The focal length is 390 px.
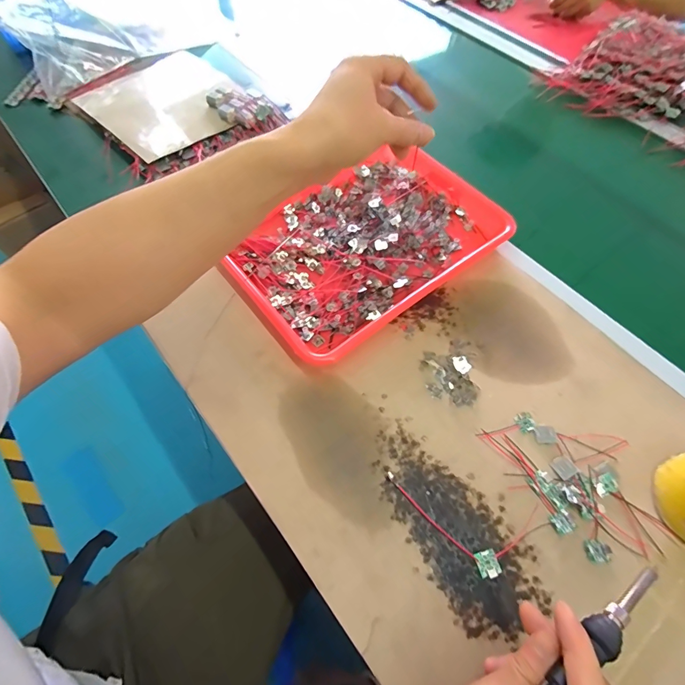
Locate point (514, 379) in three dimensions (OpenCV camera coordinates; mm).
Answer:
(186, 40, 420)

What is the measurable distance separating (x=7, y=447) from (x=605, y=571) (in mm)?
1368

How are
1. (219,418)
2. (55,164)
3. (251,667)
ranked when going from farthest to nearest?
(55,164) → (251,667) → (219,418)

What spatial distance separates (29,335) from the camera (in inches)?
11.01

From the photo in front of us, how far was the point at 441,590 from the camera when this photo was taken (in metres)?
0.32

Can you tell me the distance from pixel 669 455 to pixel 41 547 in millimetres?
1316

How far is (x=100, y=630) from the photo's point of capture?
405mm

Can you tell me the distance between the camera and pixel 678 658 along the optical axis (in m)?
0.30

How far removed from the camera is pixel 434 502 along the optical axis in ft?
1.17

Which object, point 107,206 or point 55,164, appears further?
point 55,164

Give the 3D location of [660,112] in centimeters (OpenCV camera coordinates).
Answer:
(55.4, -40.2, 67.6)

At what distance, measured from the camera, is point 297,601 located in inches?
18.84

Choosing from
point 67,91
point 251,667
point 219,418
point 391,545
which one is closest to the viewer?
point 391,545

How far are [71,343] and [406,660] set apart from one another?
358 millimetres

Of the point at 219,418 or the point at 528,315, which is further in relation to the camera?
the point at 528,315

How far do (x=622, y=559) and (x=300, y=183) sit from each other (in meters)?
0.42

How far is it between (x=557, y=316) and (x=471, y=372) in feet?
0.47

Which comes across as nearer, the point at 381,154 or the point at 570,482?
the point at 570,482

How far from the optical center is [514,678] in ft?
0.78

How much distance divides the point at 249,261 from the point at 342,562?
33.5cm

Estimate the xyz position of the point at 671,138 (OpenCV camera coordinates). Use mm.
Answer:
(558, -346, 658)

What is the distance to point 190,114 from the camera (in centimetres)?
59.6

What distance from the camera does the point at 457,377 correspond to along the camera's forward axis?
0.42m
